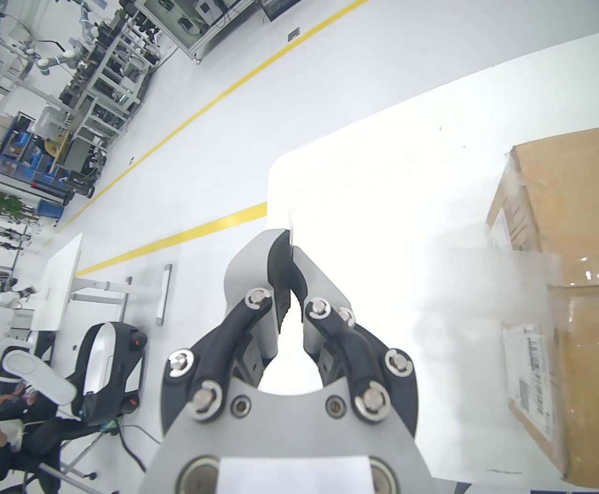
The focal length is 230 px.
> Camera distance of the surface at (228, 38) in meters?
2.52
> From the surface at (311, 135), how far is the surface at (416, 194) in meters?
1.20
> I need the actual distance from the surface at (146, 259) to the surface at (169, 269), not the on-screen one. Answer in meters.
0.46
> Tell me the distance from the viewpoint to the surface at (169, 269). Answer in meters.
1.79
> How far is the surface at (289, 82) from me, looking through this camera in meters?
1.64
